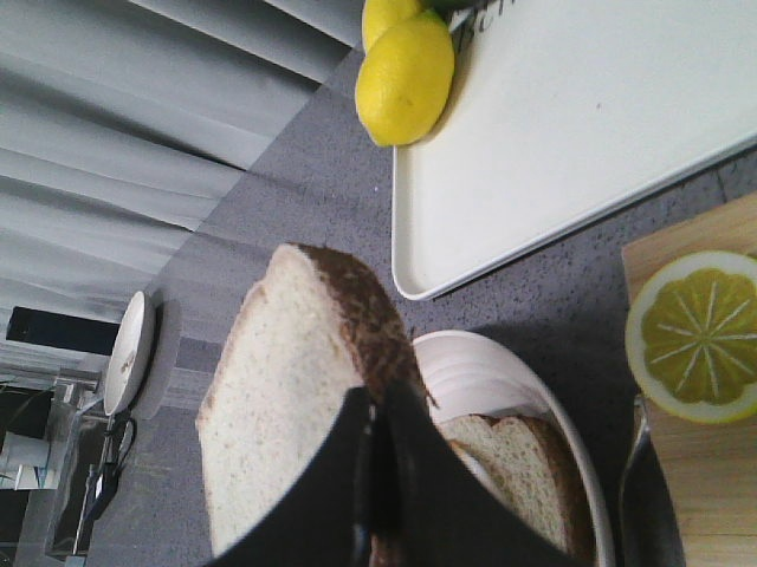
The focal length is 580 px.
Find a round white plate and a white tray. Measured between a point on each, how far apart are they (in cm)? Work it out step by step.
Round white plate: at (127, 337), depth ~ 111.0 cm
White tray: at (589, 103), depth ~ 29.5 cm
Difference across the image ~ 61.5 cm
Depth difference = 111.0 - 29.5 = 81.5 cm
Total distance = sqrt(difference across the image**2 + depth difference**2) = sqrt(61.5**2 + 81.5**2) = 102.1 cm
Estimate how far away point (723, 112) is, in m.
0.232
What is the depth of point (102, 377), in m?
1.332
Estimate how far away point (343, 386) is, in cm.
12.9
